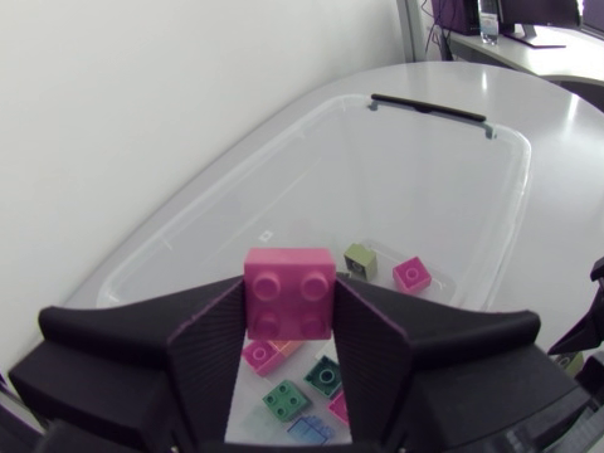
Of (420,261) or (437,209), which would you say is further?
(420,261)

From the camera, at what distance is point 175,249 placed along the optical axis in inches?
7.49

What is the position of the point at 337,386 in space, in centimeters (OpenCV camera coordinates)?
(3.3, 14.2, 22.3)

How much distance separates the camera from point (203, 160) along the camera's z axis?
0.584 meters

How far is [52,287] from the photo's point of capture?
38.8cm

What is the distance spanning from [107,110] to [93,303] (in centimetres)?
34.5

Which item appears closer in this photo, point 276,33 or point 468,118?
point 468,118

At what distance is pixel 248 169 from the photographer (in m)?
0.214

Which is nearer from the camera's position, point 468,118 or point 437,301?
point 468,118

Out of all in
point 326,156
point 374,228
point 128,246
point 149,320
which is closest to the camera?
point 149,320

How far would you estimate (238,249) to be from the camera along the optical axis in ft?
0.754

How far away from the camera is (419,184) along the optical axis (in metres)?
0.258

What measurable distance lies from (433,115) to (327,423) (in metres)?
0.279

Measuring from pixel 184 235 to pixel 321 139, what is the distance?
5.87 inches

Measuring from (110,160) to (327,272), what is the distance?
503mm

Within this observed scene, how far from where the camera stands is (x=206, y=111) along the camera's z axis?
21.51 inches

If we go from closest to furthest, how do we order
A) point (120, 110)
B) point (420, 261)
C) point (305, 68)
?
point (420, 261), point (120, 110), point (305, 68)

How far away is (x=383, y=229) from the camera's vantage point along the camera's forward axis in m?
0.344

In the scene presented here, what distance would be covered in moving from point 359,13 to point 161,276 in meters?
1.066

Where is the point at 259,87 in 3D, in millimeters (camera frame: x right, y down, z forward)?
(-100, -336, 627)

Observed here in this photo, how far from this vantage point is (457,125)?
18.9 centimetres

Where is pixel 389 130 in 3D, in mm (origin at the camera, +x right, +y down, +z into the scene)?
(80, -85, 238)

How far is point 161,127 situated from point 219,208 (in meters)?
0.390
